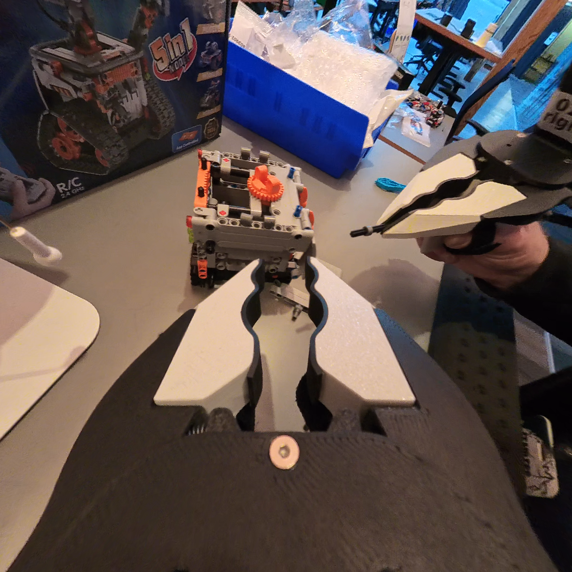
**Looking at this photo, is the surface at (x=521, y=433) farther from the camera than the surface at (x=371, y=92)?
A) No
B) Yes**
A

**Depth estimate for the surface at (x=464, y=90), please.
A) 3.666 metres
B) 7.459 metres**
A

**Is the surface at (x=465, y=170) more remote from the camera than the surface at (x=505, y=273)?
A) No
B) Yes**
A

**Tell me how far it is between the surface at (x=486, y=71) and the surface at (x=465, y=170).
A) 7.022 metres
B) 13.551 metres**
A

